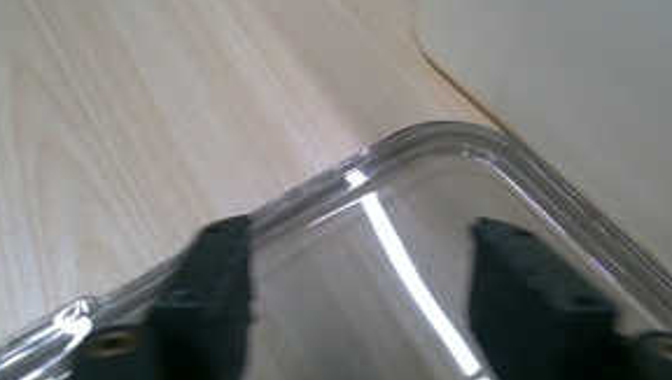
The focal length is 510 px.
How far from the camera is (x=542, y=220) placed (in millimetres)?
147

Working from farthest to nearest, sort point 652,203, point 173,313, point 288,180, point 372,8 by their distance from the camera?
1. point 372,8
2. point 288,180
3. point 652,203
4. point 173,313

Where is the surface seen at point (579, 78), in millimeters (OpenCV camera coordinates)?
(62, -29, 135)

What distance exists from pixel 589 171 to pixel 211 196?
0.11m

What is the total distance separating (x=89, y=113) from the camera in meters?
0.17

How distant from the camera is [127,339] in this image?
2.59 inches

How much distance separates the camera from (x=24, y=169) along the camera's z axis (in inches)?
6.33

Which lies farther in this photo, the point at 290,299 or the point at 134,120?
the point at 134,120

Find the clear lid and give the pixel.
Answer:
(425, 159)

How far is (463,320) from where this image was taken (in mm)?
132

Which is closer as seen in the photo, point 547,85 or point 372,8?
point 547,85

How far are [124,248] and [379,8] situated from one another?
127 millimetres

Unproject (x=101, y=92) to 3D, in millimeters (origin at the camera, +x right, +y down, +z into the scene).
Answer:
(-83, -35, 178)

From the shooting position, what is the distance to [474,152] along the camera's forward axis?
0.525 feet

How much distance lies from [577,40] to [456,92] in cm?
4.9

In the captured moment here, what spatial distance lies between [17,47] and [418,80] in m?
0.15

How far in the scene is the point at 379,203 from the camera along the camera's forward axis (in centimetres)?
15.2

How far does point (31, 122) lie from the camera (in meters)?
0.17
